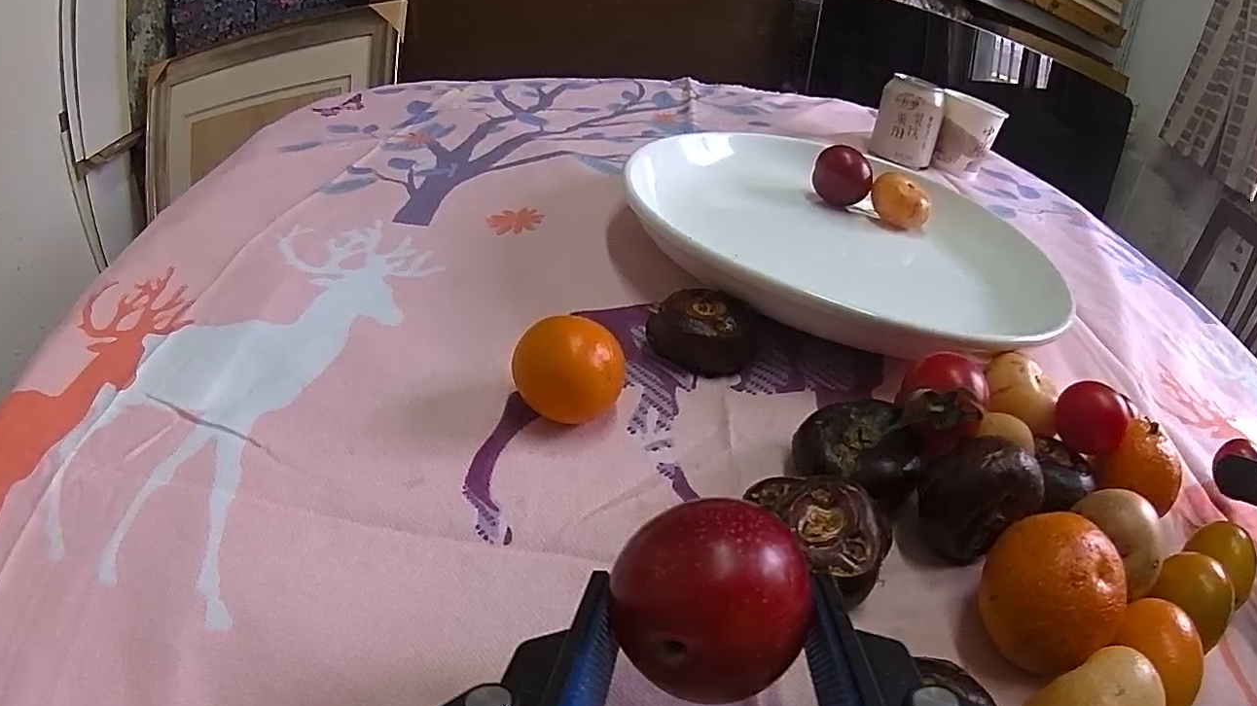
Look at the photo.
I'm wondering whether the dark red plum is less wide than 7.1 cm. yes
